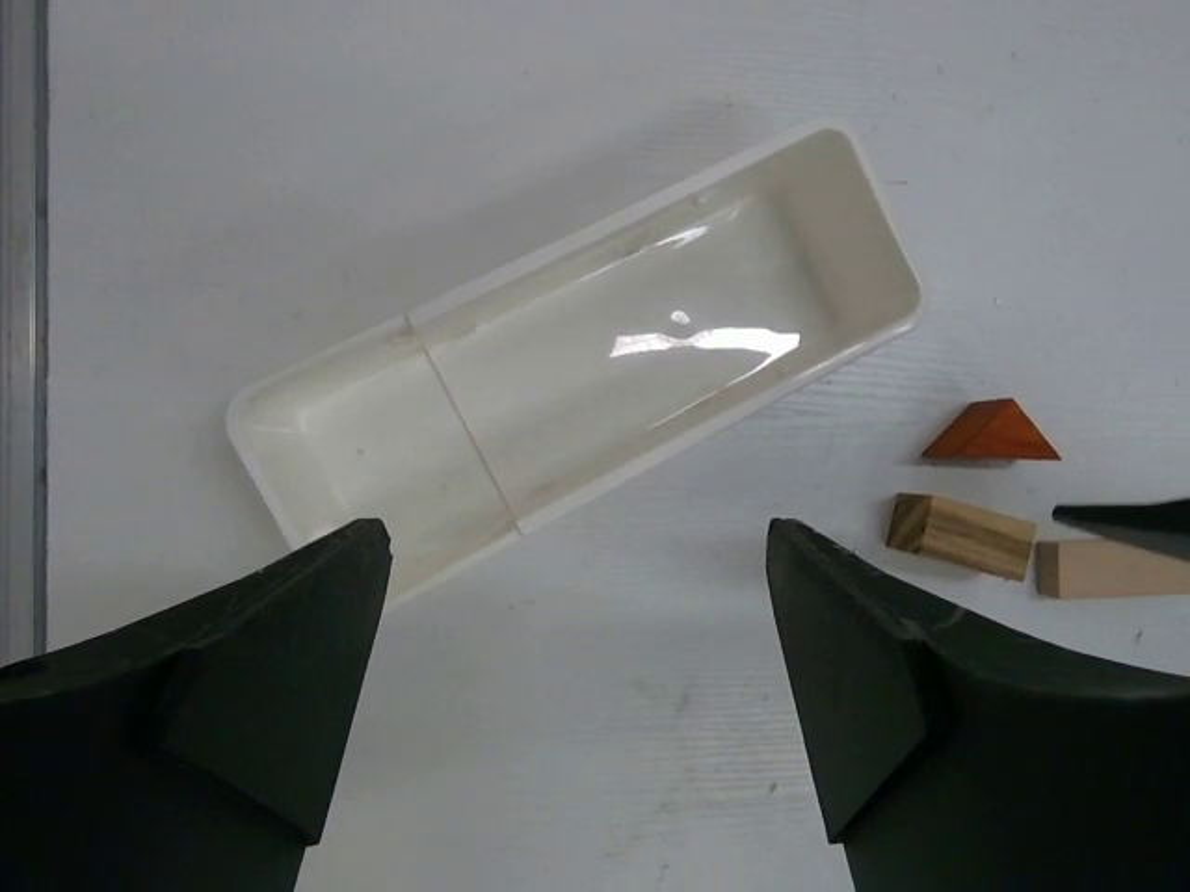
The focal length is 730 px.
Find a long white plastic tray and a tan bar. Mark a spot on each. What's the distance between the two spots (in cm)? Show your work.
Long white plastic tray: at (318, 437), depth ~ 32.6 cm
Tan bar: at (958, 536), depth ~ 34.6 cm
Gap across the image ~ 30.1 cm
Depth gap = 34.6 - 32.6 = 2.0 cm
Straight-line distance = sqrt(gap across the image**2 + depth gap**2) = sqrt(30.1**2 + 2.0**2) = 30.2 cm
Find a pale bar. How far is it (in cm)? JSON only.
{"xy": [1114, 567], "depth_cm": 37.7}
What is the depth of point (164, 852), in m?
0.076
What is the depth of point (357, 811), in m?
0.330
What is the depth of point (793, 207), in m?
0.354
